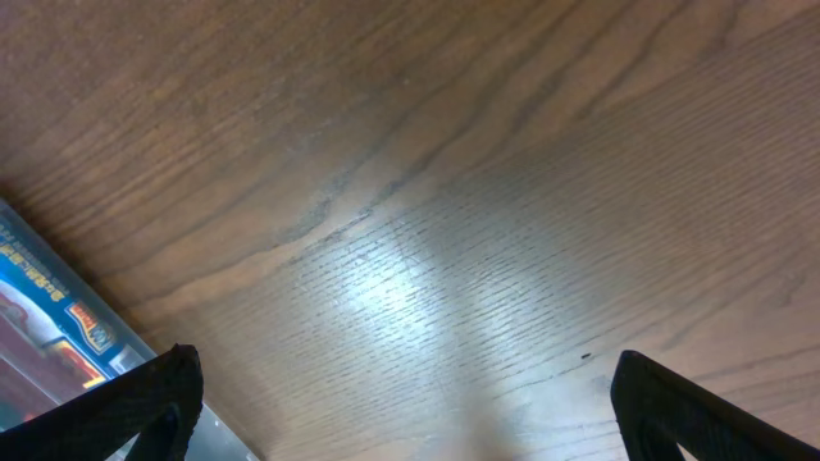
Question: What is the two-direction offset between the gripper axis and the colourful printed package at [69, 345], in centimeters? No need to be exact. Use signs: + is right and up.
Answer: [-20, -9]

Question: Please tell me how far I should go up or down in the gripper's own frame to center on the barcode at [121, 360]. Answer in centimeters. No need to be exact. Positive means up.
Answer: -11

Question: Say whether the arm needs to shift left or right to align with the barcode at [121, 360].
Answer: left

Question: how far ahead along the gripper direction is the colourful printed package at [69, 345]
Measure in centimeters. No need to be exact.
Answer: 12

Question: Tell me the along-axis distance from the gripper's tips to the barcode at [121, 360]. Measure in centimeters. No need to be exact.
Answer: 12

